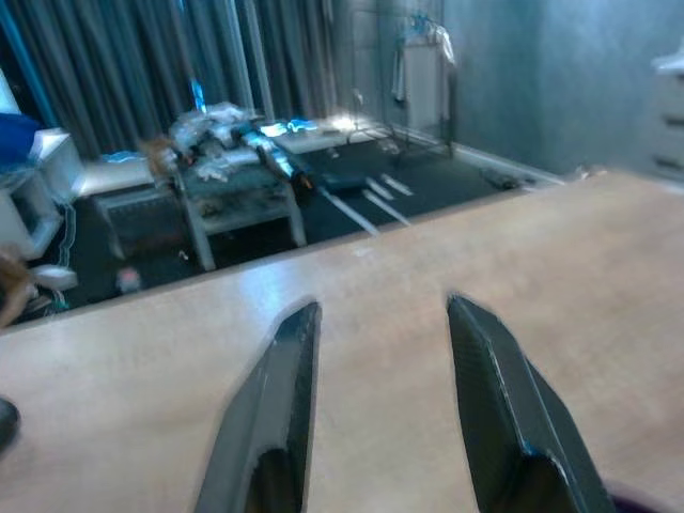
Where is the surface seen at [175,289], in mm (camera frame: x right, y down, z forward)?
(-213, 43, 549)

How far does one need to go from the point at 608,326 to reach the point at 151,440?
1.352 ft

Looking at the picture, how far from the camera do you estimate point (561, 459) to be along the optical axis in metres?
0.06

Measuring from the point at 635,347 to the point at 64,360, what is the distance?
54.1 cm

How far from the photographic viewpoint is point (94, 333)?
479 mm

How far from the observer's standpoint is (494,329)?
0.280ft

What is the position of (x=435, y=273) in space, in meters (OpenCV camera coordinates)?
(0.108, 0.022, 0.527)

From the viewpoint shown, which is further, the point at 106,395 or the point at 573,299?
the point at 573,299

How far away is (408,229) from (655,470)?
0.42m

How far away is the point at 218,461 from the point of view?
68 millimetres

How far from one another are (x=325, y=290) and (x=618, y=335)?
297mm

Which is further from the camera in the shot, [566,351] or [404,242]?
[404,242]

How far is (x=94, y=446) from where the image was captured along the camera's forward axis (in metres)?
0.34

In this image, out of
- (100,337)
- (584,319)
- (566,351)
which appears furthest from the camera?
(100,337)

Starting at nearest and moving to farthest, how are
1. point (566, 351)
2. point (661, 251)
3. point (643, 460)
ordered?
point (643, 460) < point (566, 351) < point (661, 251)

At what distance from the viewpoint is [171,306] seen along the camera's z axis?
514mm

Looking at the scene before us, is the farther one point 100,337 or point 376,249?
point 376,249

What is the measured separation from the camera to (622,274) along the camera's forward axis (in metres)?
0.49

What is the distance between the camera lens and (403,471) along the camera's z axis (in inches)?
11.65

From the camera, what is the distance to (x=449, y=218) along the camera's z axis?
2.195 feet

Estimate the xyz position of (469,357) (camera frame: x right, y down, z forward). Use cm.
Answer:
(2.4, 2.0, 8.6)

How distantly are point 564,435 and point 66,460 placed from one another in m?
0.38

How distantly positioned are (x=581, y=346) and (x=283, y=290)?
0.32 m
